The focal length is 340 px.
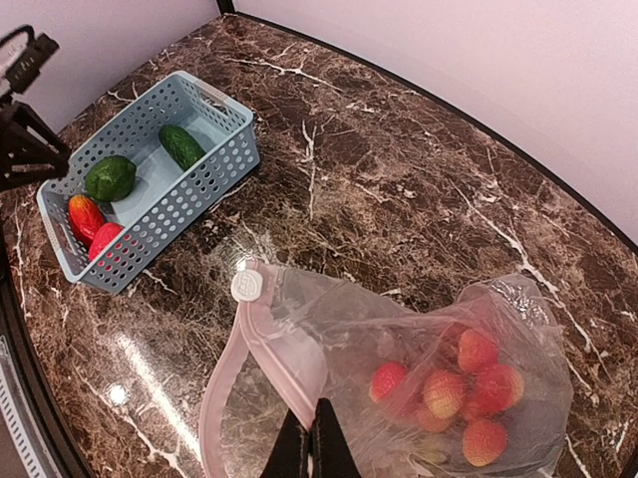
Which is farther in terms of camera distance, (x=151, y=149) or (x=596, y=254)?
(x=151, y=149)

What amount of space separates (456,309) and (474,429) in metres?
0.127

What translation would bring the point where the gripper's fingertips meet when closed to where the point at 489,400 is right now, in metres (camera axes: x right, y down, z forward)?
(0.161, 0.093, 0.160)

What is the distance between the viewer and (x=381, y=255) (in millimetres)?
379

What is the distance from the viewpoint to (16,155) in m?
0.217

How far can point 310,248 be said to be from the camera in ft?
1.287

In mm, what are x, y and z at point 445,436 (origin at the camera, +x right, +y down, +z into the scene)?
(116, 169, 244)

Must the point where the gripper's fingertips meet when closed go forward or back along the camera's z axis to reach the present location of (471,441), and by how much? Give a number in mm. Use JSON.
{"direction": "forward", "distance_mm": 145}

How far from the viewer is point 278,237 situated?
1.326 feet

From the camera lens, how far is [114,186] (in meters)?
0.426

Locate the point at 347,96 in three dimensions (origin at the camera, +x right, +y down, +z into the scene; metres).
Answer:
(0.059, -0.224, 0.500)

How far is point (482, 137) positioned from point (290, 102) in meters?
0.298

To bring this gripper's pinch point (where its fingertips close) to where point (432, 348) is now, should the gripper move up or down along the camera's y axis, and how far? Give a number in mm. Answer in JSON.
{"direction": "down", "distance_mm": 47}

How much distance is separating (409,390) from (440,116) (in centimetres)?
38.7

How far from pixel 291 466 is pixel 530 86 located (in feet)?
1.597

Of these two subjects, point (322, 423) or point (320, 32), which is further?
point (320, 32)

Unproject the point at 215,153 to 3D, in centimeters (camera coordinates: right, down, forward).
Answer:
(-10.8, -9.9, 37.5)

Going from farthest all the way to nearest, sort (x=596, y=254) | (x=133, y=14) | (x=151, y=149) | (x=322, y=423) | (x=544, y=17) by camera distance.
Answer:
(x=133, y=14), (x=151, y=149), (x=596, y=254), (x=544, y=17), (x=322, y=423)

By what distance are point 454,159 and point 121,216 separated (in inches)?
18.72

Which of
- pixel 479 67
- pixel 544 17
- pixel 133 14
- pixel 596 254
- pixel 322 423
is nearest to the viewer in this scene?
pixel 322 423

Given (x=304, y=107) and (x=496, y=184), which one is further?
(x=304, y=107)

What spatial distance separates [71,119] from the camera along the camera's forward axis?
0.617m

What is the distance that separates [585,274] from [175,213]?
51.5 cm

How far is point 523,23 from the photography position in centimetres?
30.0

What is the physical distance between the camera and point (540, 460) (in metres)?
0.240

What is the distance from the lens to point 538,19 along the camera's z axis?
0.281 metres

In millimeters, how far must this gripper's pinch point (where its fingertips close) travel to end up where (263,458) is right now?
267
